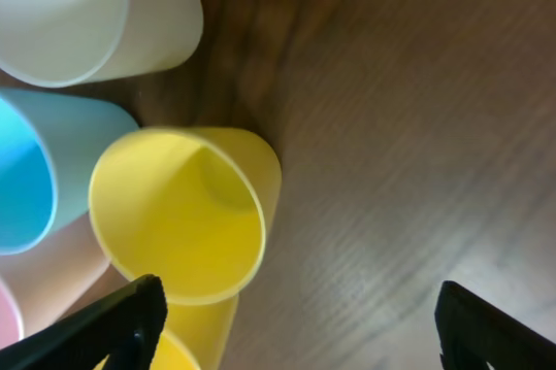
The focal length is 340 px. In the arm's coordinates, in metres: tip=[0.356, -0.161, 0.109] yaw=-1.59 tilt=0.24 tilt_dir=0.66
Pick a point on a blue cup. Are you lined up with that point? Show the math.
Blue cup: at (41, 133)
Going straight down, the gripper lands at: (326, 195)
Offset right in the image ≈ -0.115 m
Offset up in the image ≈ 0.043 m
Image right, in the arm's axes = (cos(yaw), sin(yaw)) = (cos(-1.59), sin(-1.59)) = (-0.019, -1.000)
Image up, in the arm's axes = (-sin(yaw), cos(yaw)) = (1.000, -0.019)
Move = offset right * image right + offset up * image up = -0.115 * (-0.019, -1.000) + 0.043 * (1.000, -0.019) = (0.045, 0.114) m
Goal = tip + move = (0.356, -0.161) + (0.045, 0.114) = (0.401, -0.047) m
Length of the move = sqrt(0.045^2 + 0.114^2) = 0.123 m
Lined up (within 0.02 m)? 0.123 >= 0.02, so no
